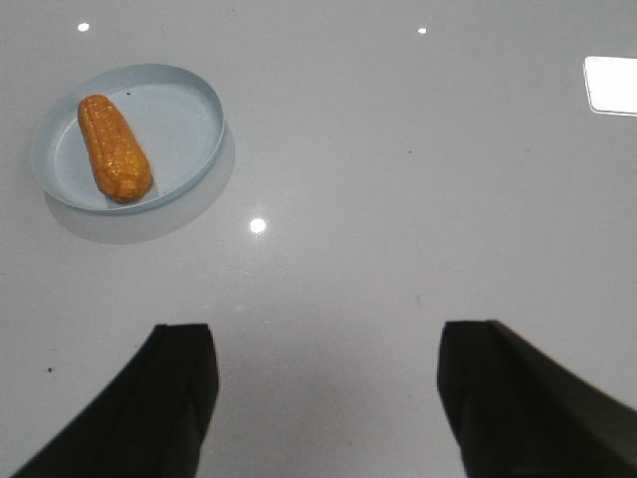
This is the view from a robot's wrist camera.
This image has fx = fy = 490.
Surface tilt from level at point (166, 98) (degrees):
2
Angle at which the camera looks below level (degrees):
60
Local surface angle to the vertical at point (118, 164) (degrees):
73
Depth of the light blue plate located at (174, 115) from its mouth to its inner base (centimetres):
1.7
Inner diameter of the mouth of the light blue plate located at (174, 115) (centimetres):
17.9
